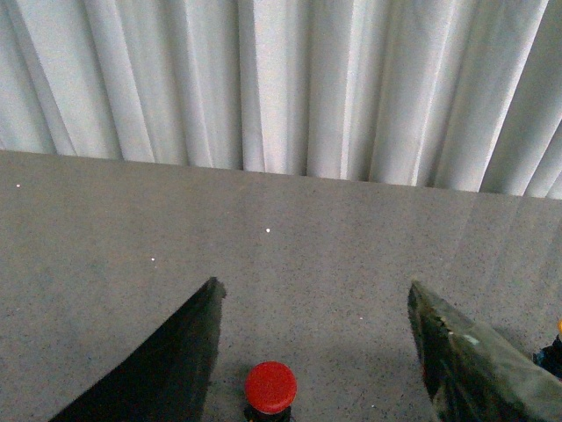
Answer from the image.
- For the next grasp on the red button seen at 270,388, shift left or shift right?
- left
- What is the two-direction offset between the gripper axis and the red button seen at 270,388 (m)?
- left 0.017m; down 0.166m
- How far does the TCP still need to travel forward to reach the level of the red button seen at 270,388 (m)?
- 0.080m
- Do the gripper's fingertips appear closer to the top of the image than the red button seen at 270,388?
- yes
